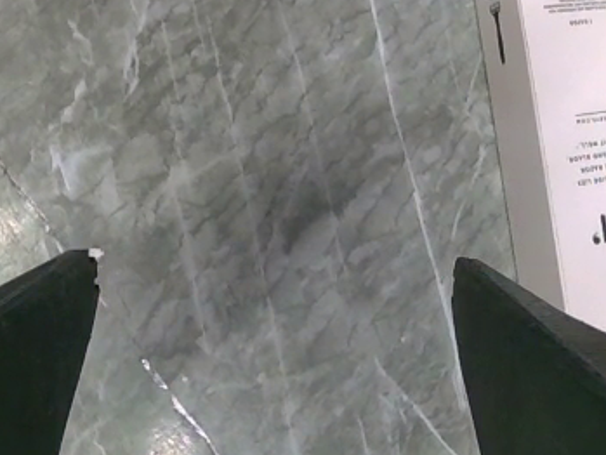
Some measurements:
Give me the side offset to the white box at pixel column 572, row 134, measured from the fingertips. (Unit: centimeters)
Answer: right: 12.1
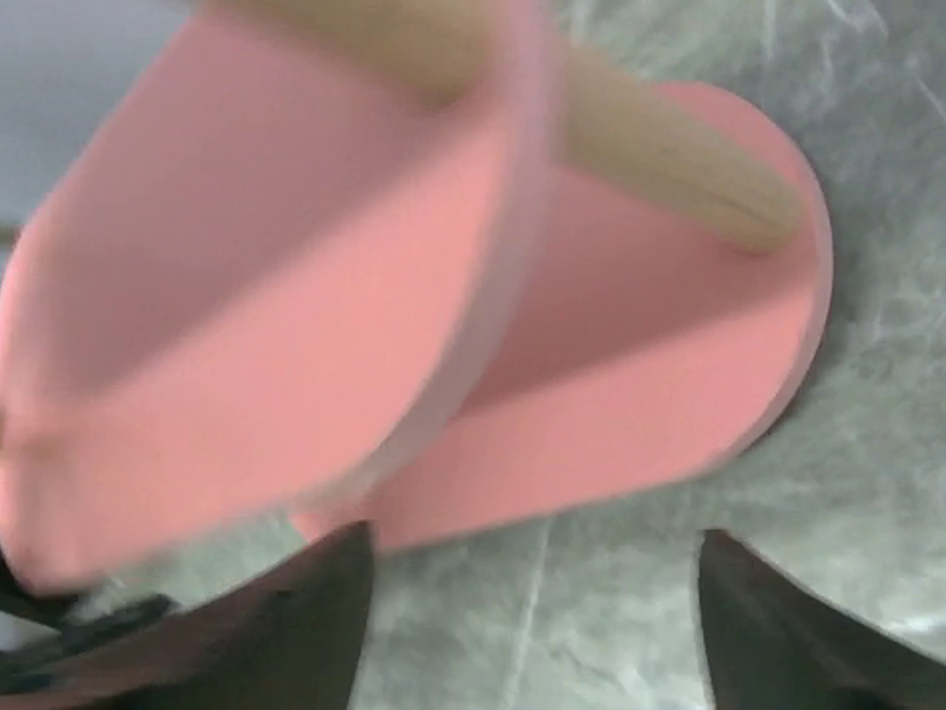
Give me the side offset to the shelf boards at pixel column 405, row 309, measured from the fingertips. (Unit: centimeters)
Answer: left: 3.2
